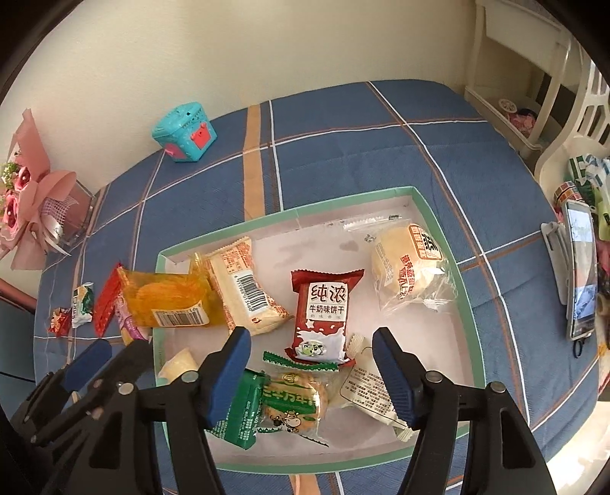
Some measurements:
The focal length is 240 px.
Q: Which sits closer to the camera, the red milk biscuit packet or the surface at (330,267), in this frame? If something is missing from the image, reply "NOT_FOUND".
A: red milk biscuit packet
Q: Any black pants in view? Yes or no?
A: no
Q: How far into the scene is the box at pixel (290,213), counting from the camera? (in m)
If something is missing from the image, reply "NOT_FOUND".
A: 0.227
Q: For this image, determine the depth of the wrapped bun at pixel (410,259). (in m)
If something is missing from the image, reply "NOT_FOUND".
A: 0.155
Q: The surface at (326,377) and the surface at (424,306): distance? (in m)
A: 0.108
